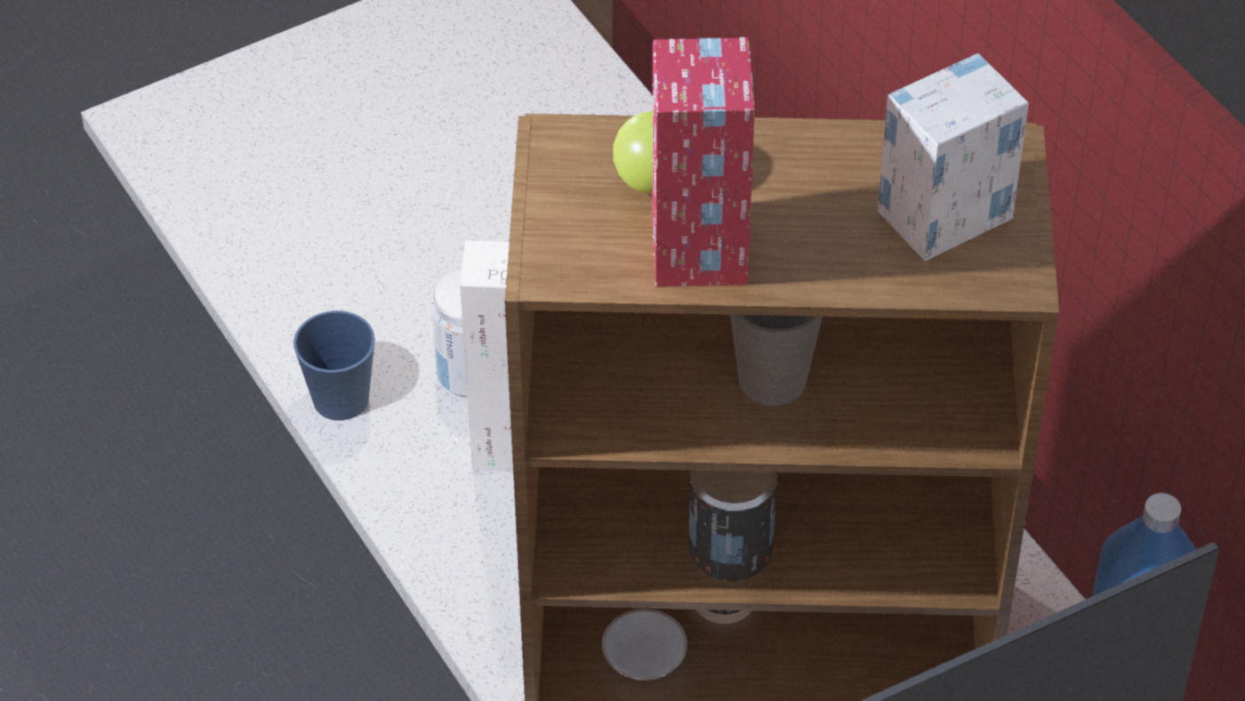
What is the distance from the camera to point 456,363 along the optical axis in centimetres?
299.7

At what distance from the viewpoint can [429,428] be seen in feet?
9.888

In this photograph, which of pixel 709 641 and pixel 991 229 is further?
pixel 709 641

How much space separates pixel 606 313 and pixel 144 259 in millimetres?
1591

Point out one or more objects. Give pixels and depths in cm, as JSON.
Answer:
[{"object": "box", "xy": [702, 161], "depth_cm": 223.2}, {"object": "bowl", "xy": [644, 644], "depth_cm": 282.4}]

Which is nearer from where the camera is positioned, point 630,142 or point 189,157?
point 630,142

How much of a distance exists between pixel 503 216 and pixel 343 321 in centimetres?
27.5

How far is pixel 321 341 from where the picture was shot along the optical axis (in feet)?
9.888

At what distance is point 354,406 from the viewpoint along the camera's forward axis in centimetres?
300.6

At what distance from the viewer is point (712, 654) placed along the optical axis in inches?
111.10

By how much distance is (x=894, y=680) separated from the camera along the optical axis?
110.33 inches

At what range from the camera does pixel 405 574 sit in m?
2.896

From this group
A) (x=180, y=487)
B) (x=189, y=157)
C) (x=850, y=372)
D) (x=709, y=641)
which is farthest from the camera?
(x=180, y=487)

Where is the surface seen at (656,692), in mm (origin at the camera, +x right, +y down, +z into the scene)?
(32, 317, 2794)

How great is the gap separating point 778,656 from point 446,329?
1.526 feet

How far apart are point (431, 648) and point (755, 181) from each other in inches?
53.26

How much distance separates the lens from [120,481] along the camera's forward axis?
3.792 metres

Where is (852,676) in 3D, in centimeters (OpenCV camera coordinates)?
(21.4, 30.3, 280.5)
